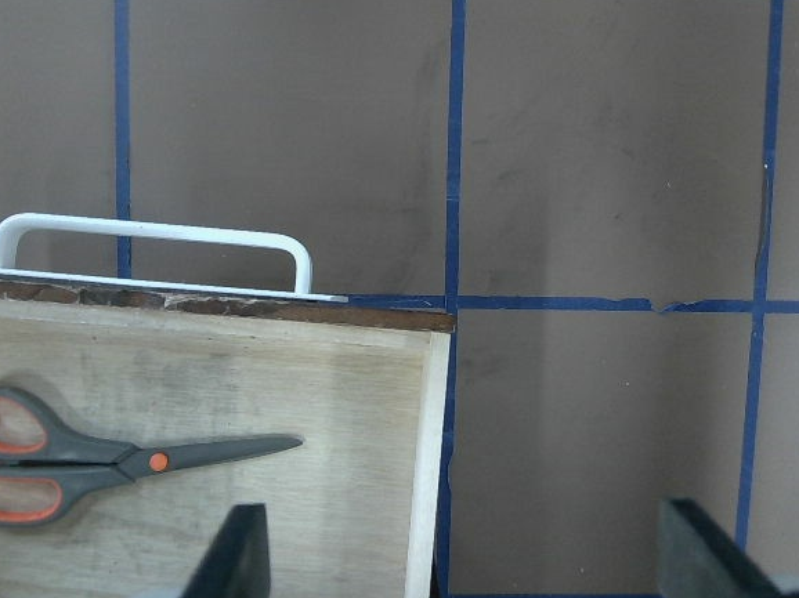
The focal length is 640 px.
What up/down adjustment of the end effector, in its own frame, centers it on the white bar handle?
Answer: up by 3 inches
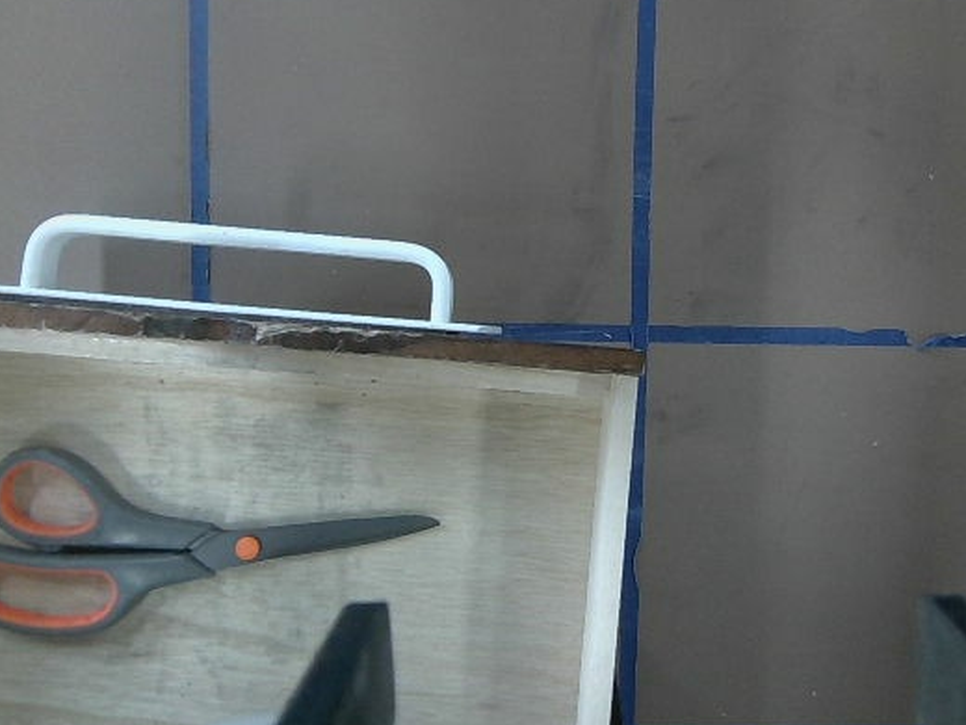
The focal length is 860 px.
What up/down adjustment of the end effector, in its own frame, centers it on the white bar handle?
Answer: up by 3 inches
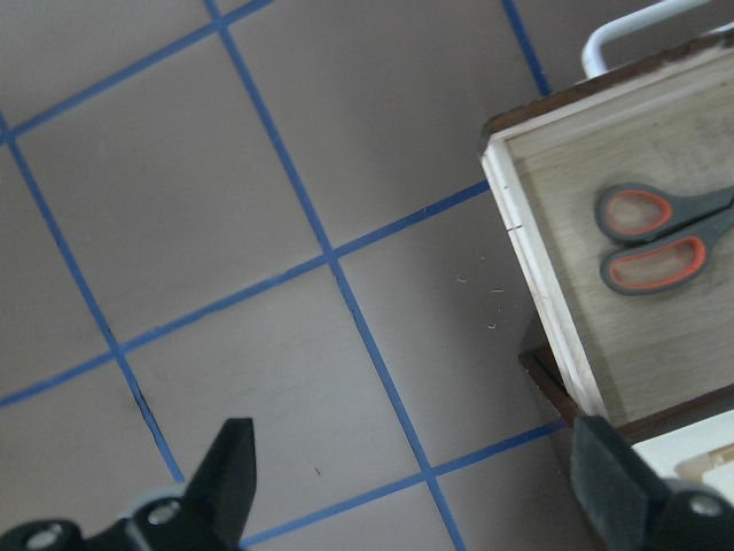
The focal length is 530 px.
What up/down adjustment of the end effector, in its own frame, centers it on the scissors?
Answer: up by 3 inches
